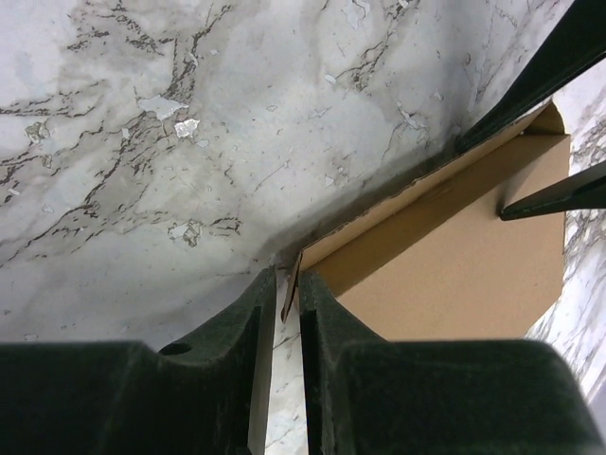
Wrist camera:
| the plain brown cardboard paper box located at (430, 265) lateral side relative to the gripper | Right. |
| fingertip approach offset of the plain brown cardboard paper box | 19 millimeters. |
